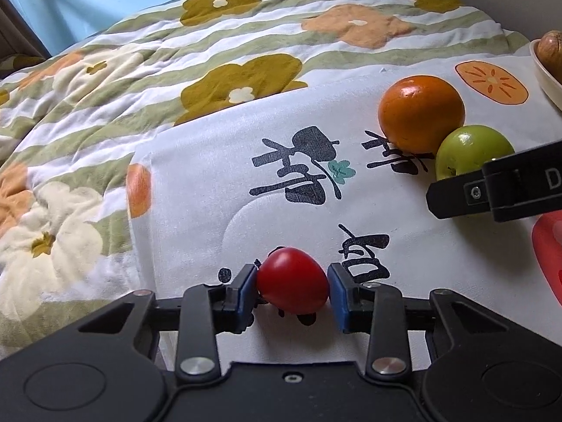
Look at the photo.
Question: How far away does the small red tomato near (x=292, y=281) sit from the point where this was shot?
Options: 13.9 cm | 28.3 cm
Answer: 13.9 cm

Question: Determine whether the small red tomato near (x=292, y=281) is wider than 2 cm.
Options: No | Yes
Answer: Yes

